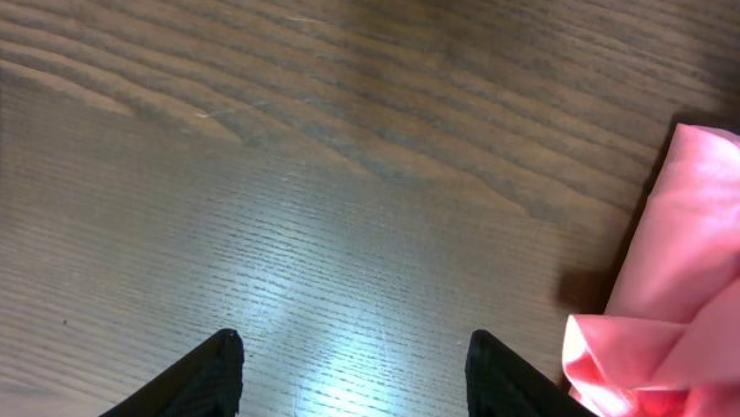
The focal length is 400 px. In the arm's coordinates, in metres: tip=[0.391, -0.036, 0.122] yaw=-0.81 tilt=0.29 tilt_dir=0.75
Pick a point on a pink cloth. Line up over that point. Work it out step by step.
Pink cloth: at (654, 352)
Spot straight below the gripper: (346, 230)
Gap right in the picture ≈ 0.145 m
Gap up in the picture ≈ -0.047 m
Picture right, in the arm's axes = (cos(yaw), sin(yaw)) = (cos(-0.81), sin(-0.81)) = (0.689, -0.724)
Picture up, in the arm's axes = (-sin(yaw), cos(yaw)) = (0.724, 0.689)
Move = gap right × picture right + gap up × picture up = 0.145 × (0.689, -0.724) + (-0.047) × (0.724, 0.689) = (0.066, -0.137) m
Target = tip + move = (0.391, -0.036) + (0.066, -0.137) = (0.457, -0.173) m
Length of the move = √(0.066² + (-0.137)²) = 0.152 m
Lined up before the move (within 0.02 m)? 0.152 ≥ 0.02, so no
